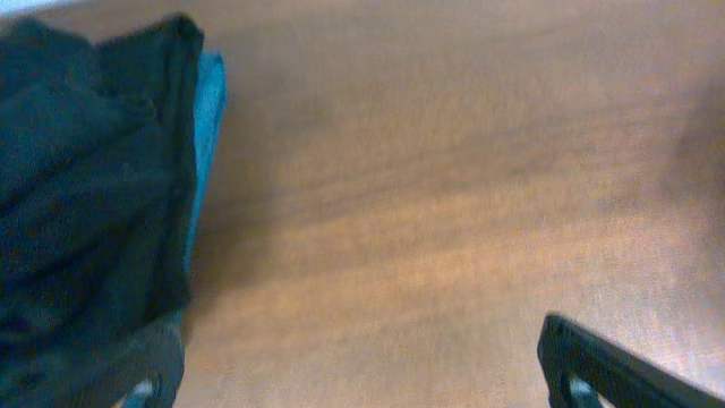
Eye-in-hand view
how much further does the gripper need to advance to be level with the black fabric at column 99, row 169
12.6 centimeters

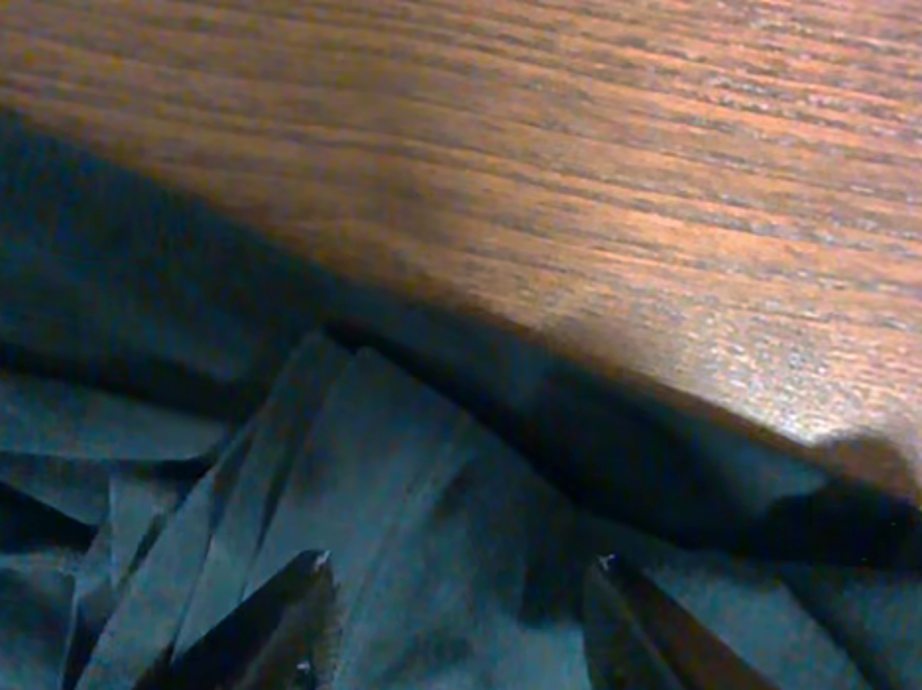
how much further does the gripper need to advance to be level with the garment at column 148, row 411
3.6 centimeters

